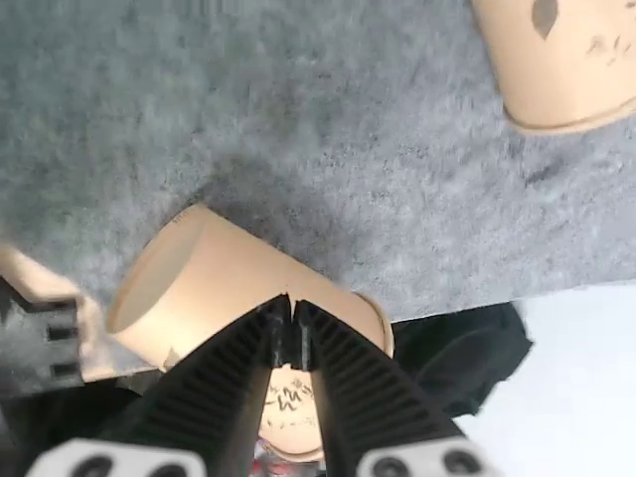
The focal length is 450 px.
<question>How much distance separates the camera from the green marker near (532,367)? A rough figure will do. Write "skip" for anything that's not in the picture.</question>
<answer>skip</answer>
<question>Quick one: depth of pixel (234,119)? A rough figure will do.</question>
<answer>The camera is 17 cm from pixel (234,119).</answer>
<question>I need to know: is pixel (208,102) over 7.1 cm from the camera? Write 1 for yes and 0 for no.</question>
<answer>1</answer>
